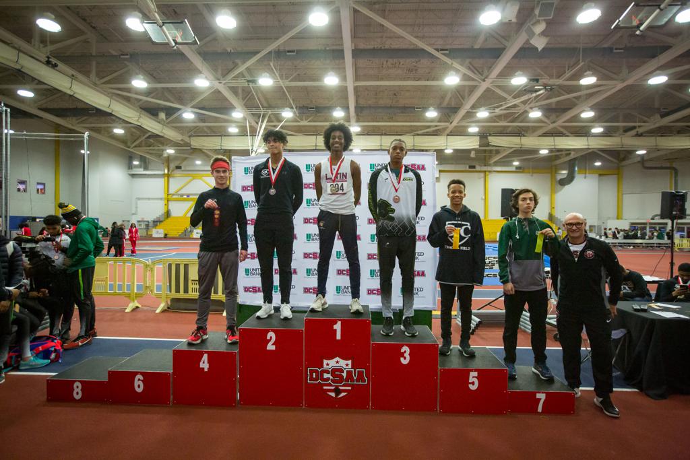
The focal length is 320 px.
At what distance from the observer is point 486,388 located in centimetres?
327

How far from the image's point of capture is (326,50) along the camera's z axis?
10016 millimetres

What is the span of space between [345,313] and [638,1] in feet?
31.9

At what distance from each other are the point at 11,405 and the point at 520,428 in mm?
5136

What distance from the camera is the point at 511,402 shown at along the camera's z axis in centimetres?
331

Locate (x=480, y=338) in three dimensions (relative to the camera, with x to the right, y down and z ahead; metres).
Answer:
(2.35, 1.88, 5.57)

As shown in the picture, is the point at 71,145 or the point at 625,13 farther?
the point at 71,145

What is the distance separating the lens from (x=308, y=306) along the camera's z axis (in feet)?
17.1

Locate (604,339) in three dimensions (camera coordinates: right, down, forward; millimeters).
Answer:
(2693, 1139, 3336)

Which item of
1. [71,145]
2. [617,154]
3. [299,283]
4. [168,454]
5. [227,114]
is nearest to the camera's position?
[168,454]

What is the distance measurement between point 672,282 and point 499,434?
4.77 metres

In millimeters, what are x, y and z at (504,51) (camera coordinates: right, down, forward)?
(4620, -5177, 9328)

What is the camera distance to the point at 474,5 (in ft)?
27.2

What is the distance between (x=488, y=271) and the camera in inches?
469

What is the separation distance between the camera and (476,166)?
88.6ft

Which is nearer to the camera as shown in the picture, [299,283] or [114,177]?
[299,283]

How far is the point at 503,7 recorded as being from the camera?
22.5ft

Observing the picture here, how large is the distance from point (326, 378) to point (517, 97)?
50.8ft

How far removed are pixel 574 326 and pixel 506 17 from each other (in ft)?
21.6

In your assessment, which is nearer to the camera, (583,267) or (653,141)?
(583,267)

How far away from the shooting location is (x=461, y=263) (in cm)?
362

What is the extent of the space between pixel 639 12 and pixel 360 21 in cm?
612

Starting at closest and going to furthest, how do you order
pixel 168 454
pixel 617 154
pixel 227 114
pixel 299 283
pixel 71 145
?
pixel 168 454 → pixel 299 283 → pixel 227 114 → pixel 71 145 → pixel 617 154
